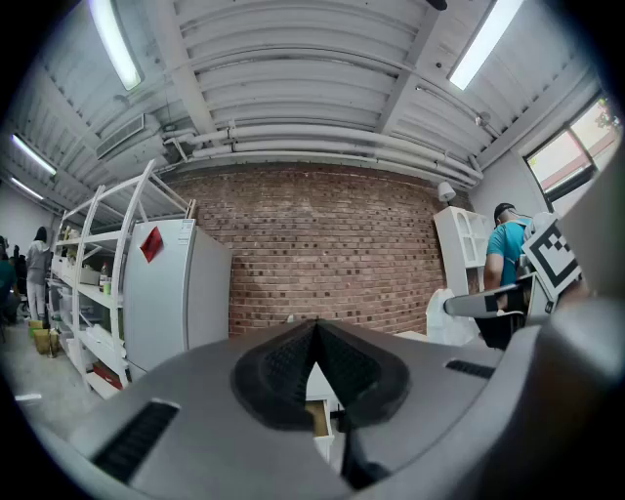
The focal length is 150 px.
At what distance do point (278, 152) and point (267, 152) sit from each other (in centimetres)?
11.5

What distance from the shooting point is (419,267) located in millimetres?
1307

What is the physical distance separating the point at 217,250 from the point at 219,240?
382 mm

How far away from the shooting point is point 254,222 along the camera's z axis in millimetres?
1242

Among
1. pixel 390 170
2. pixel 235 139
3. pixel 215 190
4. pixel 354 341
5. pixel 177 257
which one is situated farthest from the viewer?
pixel 390 170

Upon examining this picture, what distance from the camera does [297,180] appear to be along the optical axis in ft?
4.604

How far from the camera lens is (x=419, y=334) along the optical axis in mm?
967

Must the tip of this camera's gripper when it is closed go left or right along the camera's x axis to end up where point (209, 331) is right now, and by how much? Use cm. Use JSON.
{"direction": "left", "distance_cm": 61.4}

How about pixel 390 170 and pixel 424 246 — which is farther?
pixel 390 170

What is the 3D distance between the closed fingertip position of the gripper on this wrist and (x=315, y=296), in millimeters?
1081

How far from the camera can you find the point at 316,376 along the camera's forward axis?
59.2 centimetres

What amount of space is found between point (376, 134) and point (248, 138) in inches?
48.16

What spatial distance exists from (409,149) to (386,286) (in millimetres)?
1441

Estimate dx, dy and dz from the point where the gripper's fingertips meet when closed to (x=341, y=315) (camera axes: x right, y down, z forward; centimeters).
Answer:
(22.0, 48.4, 101.0)

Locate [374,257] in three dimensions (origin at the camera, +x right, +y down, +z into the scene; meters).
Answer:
(0.559, 0.070, 1.280)

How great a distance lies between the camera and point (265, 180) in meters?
1.365

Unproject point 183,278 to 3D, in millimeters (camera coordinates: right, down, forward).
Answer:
(-580, 131, 526)

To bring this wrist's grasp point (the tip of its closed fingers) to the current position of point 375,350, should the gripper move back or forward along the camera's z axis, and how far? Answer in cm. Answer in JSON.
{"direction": "back", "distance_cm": 4.8}

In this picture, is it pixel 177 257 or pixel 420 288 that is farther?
pixel 420 288

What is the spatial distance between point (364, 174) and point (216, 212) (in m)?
1.620

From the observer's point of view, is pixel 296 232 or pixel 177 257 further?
pixel 296 232

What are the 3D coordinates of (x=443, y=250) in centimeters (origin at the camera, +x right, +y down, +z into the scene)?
(141.9, 0.9, 129.1)

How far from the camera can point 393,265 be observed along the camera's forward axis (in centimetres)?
128.0

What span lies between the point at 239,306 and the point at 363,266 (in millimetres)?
1085

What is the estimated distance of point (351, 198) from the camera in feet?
4.641

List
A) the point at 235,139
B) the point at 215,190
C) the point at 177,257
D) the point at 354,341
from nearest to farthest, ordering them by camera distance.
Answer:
the point at 354,341
the point at 177,257
the point at 235,139
the point at 215,190

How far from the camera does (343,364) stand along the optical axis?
75mm
